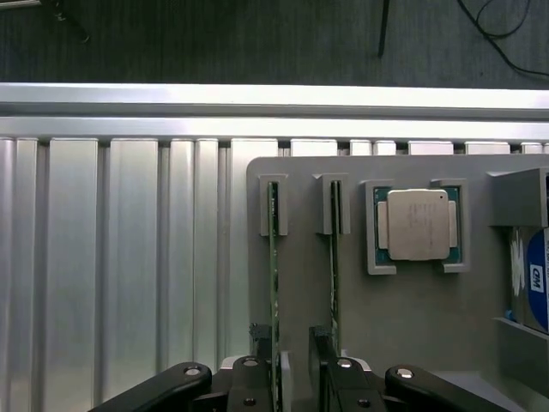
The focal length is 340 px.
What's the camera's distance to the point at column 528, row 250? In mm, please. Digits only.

198

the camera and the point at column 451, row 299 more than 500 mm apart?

No.

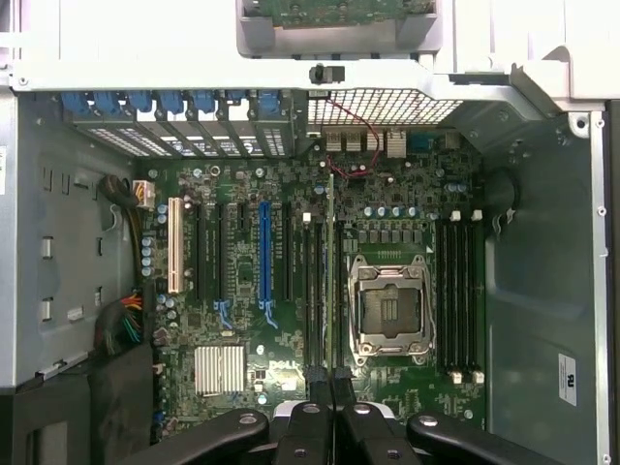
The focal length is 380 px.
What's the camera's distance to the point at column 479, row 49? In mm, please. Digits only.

388

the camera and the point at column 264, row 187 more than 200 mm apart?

Yes.

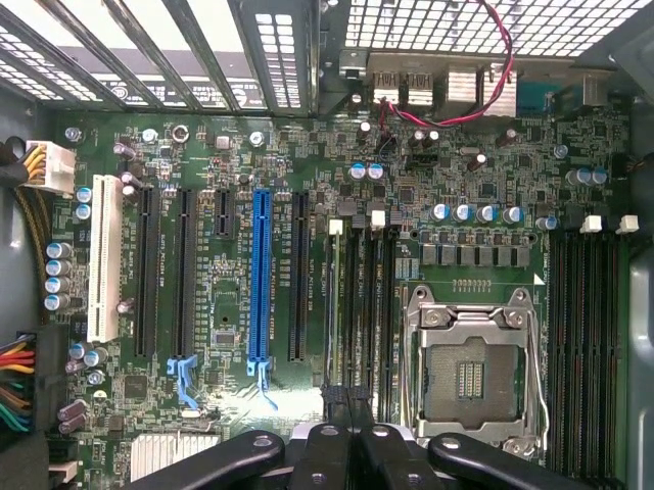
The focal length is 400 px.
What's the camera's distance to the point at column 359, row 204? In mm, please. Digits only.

223

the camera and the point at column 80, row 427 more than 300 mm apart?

No.

